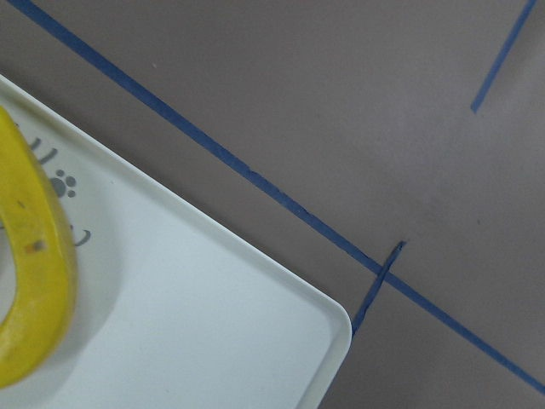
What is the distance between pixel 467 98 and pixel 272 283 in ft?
0.87

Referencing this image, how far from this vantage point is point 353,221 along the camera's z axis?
34.6cm

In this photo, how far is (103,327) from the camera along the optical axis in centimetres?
26.9

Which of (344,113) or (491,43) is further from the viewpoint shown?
(491,43)

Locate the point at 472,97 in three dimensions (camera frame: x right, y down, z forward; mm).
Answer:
(198, -109, 393)

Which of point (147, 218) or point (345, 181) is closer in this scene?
point (147, 218)

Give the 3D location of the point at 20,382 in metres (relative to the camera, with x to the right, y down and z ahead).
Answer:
(-0.161, 0.112, 0.252)

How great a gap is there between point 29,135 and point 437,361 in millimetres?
399

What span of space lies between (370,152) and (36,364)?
29.3 cm

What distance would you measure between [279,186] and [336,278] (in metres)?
0.10

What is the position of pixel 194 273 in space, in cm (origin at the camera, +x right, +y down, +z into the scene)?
(-5.8, 4.9, 29.1)

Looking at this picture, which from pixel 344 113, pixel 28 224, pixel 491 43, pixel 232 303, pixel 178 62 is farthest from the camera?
pixel 491 43

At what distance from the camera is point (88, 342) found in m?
0.27

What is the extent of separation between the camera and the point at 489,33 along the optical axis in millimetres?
399

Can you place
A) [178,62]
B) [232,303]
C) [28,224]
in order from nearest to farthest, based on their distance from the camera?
[28,224]
[178,62]
[232,303]

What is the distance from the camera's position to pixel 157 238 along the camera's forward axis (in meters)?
0.28

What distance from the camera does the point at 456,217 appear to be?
1.284 ft

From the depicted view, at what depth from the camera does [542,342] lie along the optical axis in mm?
453

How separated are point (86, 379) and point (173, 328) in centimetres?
6.4

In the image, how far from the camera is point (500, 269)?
41.9 centimetres

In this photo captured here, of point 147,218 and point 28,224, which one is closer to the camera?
point 28,224

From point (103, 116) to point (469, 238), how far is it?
352 mm

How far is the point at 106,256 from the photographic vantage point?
10.54 inches
